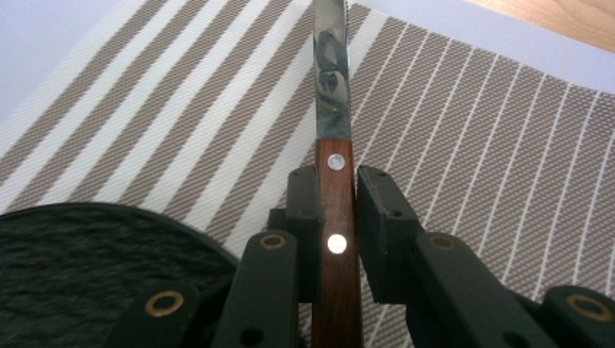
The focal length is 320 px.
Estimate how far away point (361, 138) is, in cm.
16.0
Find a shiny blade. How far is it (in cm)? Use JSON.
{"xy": [331, 68], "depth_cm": 12.1}
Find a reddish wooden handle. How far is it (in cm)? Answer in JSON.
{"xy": [335, 315], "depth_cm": 8.1}
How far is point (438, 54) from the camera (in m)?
0.17
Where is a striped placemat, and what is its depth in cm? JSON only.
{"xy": [166, 126], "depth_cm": 16.5}
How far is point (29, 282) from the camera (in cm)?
12.2
